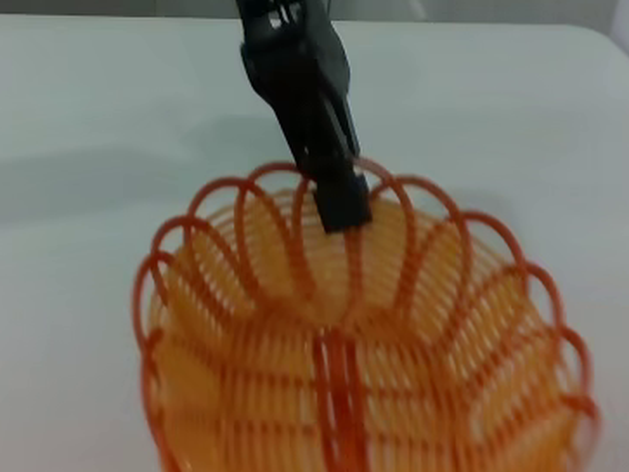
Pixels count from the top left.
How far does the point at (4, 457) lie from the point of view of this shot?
40.1 cm.
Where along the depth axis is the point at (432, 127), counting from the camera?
67.8 cm.
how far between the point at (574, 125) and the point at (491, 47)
12.3 cm.
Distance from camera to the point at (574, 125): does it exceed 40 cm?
Yep.
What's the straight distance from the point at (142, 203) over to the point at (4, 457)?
18.9 cm.
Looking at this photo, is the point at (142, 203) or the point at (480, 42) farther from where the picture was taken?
The point at (480, 42).
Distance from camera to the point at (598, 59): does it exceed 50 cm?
Yep.
